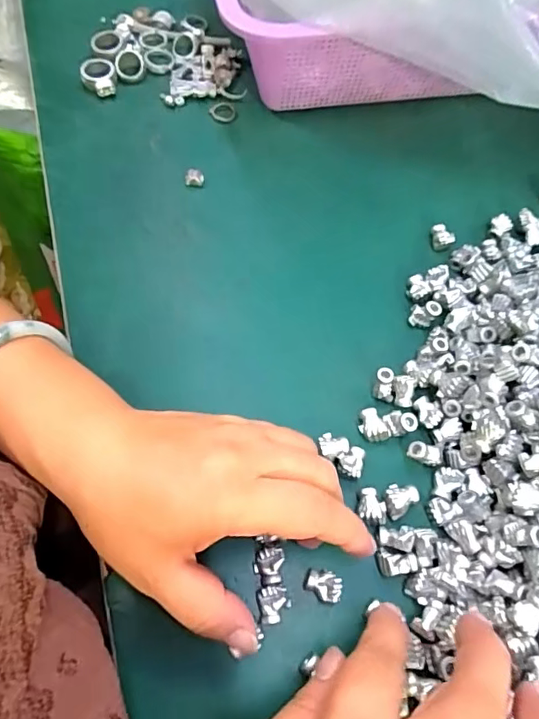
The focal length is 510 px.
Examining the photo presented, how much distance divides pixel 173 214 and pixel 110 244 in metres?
0.05

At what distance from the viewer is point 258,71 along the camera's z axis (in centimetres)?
34.3

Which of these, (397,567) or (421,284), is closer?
(397,567)

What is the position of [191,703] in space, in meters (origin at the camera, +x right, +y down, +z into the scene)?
(-0.034, 0.151, 0.223)

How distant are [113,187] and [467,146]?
27.0 centimetres

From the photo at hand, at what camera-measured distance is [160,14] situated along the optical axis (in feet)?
1.38

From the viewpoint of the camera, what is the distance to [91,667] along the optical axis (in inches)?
7.54

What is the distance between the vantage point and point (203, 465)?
205 mm

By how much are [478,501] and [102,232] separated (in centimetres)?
27.7

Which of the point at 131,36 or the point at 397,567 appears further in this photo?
the point at 131,36

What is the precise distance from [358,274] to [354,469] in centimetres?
12.8

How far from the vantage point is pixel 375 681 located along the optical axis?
184 mm

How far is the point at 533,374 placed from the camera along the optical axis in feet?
0.86

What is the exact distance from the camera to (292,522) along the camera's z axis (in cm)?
20.3

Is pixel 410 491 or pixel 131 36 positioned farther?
pixel 131 36

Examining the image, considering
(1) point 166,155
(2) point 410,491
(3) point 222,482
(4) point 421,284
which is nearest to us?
(3) point 222,482

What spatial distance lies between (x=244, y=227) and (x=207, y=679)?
0.26 meters

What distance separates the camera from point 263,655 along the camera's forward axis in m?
0.23

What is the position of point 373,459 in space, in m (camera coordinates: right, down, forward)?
(0.056, 0.054, 0.273)

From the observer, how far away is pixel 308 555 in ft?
0.82

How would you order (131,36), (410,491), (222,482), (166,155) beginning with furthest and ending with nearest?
(131,36), (166,155), (410,491), (222,482)

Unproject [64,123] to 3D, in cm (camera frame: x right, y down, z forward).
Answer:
(-15.3, -17.7, 37.9)

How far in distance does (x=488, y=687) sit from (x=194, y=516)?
11.8 centimetres
